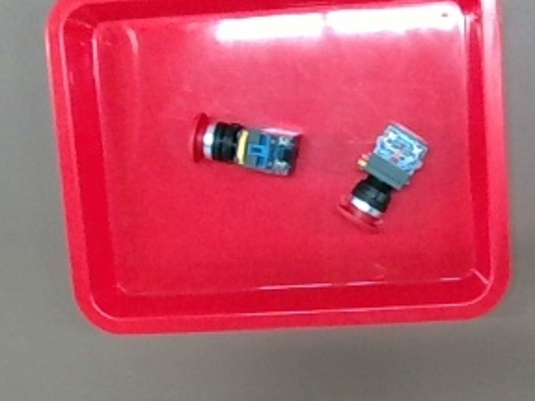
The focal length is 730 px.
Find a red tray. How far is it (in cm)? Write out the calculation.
Position in the image: (330, 55)
Edge pixels: (61, 162), (504, 136)
Apparent span = sqrt((504 - 61)^2 + (162 - 136)^2) = 444 px
Actual span: about 32.8 cm
Distance = focal length * actual span / apparent span = 730 * 32.8 / 444 = 53.9 cm
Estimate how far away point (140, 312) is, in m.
0.558
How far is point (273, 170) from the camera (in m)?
0.528
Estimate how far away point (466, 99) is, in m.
0.546
